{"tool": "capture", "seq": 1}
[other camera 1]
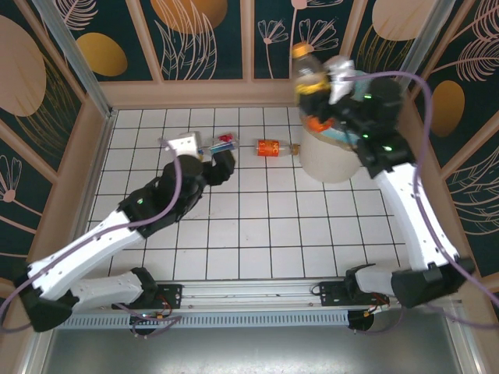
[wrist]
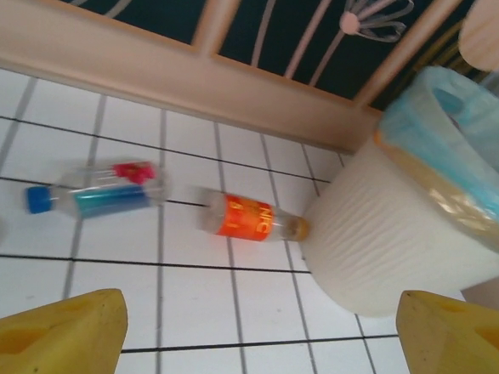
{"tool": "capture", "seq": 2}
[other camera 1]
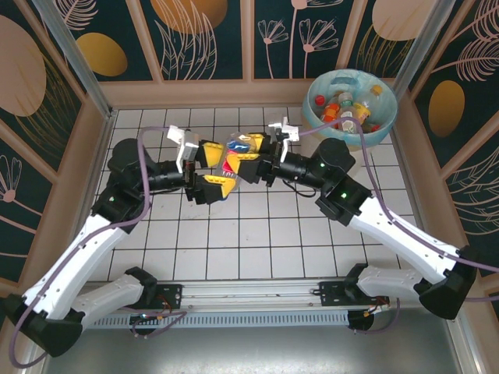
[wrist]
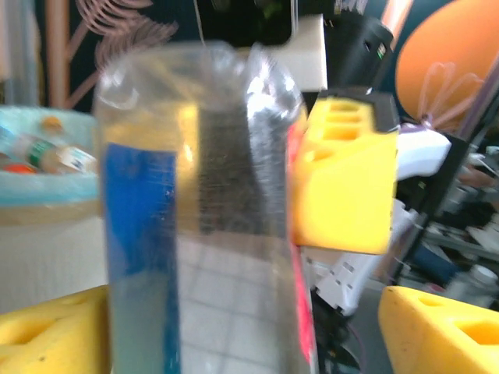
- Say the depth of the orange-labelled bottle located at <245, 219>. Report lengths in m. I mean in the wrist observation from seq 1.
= 0.460
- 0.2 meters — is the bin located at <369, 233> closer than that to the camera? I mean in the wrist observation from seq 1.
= No
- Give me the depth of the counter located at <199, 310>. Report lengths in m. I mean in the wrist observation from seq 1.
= 0.415
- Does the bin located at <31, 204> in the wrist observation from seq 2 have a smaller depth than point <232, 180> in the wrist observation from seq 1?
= Yes
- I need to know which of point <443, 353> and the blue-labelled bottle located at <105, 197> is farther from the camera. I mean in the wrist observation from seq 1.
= blue-labelled bottle located at <105, 197>
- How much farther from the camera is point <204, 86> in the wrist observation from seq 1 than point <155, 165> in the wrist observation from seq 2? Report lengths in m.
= 0.566
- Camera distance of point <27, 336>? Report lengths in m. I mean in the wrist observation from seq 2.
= 0.071
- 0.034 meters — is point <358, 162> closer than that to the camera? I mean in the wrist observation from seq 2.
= No
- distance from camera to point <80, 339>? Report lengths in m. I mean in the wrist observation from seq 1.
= 0.073
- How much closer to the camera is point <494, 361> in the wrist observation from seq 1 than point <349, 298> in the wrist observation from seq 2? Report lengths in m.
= 0.415
